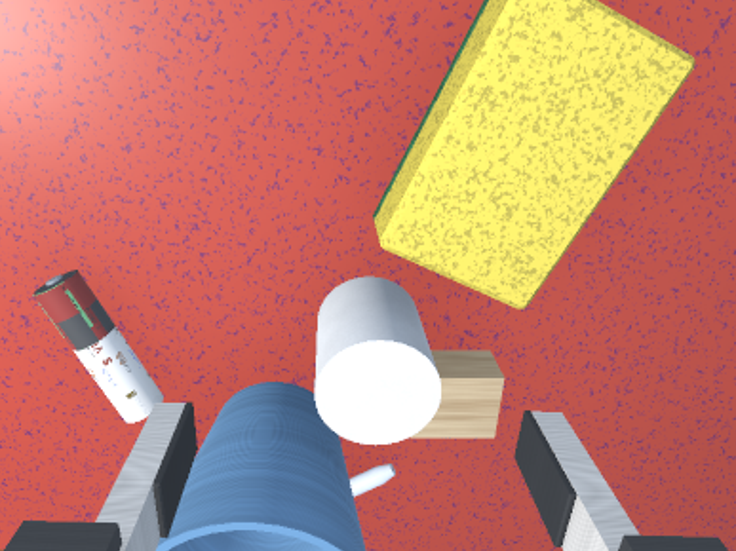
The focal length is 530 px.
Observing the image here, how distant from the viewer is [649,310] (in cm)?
22.8

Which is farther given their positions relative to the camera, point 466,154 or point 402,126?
point 402,126

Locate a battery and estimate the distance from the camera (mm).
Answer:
(99,344), 199 mm

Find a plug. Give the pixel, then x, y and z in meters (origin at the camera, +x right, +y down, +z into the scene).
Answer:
(371, 479), at (0.002, 0.095, 0.246)

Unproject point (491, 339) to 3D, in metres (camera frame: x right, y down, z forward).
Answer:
(0.052, 0.027, 0.229)

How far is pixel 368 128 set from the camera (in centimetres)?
19.1

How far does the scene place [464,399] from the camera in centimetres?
21.5

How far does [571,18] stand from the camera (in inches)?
5.99

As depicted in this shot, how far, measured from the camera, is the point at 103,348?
20.0 cm

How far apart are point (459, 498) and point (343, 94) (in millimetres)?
197

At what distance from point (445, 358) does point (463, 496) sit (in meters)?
0.086

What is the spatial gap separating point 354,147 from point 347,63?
2.8 cm

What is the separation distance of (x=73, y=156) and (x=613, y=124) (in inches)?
7.08

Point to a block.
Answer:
[464, 396]

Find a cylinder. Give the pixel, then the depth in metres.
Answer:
(373, 363), 0.170 metres

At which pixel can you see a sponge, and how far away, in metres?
(525,135), 0.164 metres

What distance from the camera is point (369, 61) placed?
0.183 meters

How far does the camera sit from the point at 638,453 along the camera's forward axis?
0.848 ft

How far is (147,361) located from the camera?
22.2 centimetres

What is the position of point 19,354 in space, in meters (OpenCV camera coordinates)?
(-0.149, 0.034, 0.217)

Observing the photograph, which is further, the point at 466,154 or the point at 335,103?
the point at 335,103
